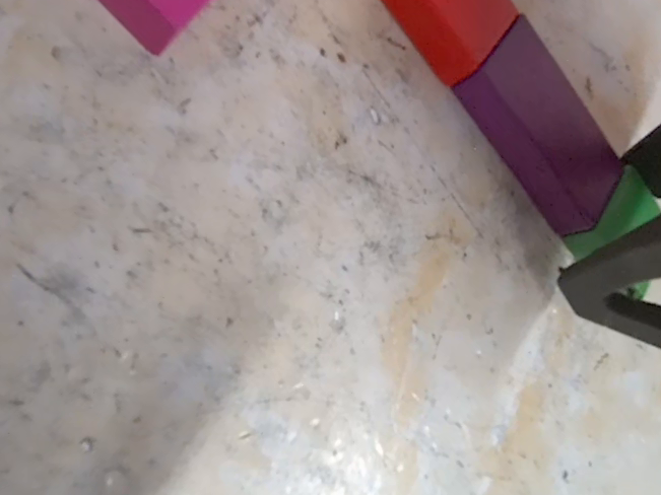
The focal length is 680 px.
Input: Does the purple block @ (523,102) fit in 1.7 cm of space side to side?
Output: Nope.
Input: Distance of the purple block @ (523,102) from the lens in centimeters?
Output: 20.1
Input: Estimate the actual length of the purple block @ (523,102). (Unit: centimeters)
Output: 6.0
